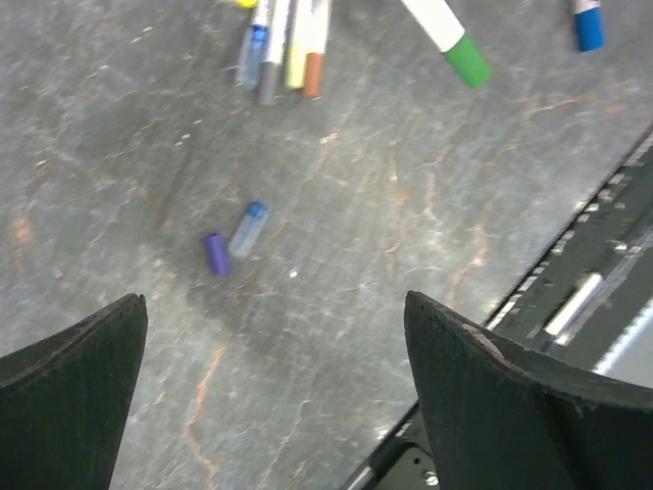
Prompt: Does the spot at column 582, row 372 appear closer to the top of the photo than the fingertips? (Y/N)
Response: N

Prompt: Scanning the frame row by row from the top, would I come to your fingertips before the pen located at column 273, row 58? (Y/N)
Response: N

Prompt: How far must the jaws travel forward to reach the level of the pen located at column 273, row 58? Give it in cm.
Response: 22.4 centimeters

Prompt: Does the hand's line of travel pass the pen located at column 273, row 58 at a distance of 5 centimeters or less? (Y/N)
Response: Y

